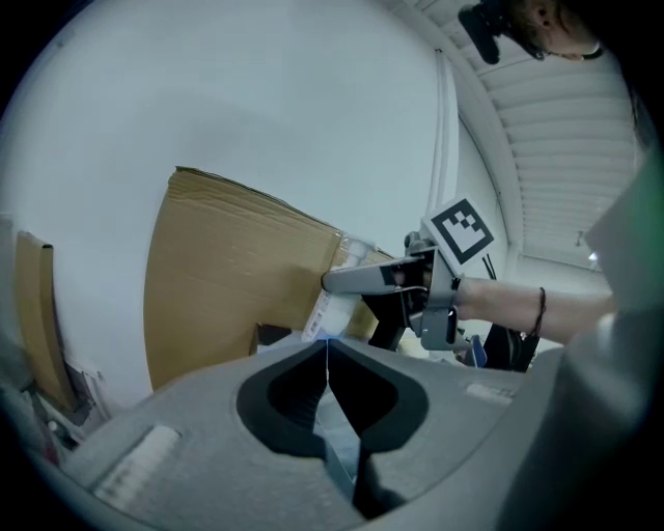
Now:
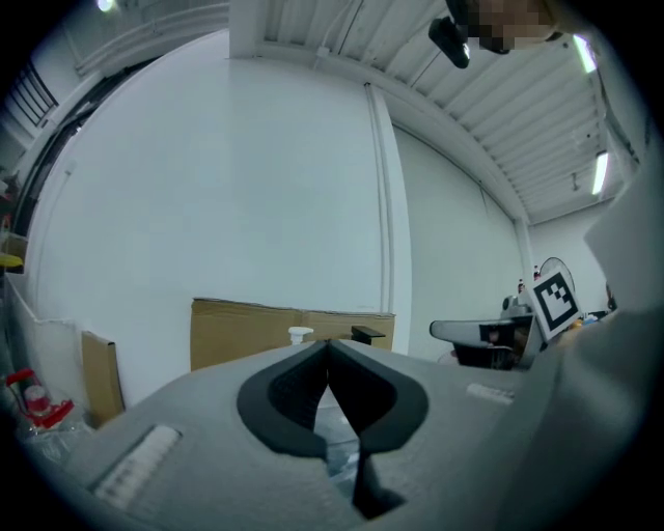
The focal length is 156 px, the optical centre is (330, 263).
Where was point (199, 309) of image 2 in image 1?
[181, 189]
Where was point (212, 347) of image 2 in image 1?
[185, 258]
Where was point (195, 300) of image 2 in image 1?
[179, 170]
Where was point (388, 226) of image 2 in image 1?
[439, 182]
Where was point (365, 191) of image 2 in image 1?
[425, 136]
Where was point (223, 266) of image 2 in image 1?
[240, 136]
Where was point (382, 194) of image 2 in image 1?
[438, 148]
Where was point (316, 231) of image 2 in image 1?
[375, 146]
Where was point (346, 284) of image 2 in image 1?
[390, 222]
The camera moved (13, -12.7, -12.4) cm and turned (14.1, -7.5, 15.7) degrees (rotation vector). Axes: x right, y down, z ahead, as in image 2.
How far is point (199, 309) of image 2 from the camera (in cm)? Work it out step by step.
In image 1: (181, 189)
Lens distortion: too large to triangulate
Depth ≈ 33.3 cm
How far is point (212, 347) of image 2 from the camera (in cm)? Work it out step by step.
In image 1: (185, 258)
Lens distortion: too large to triangulate
Depth ≈ 32.8 cm
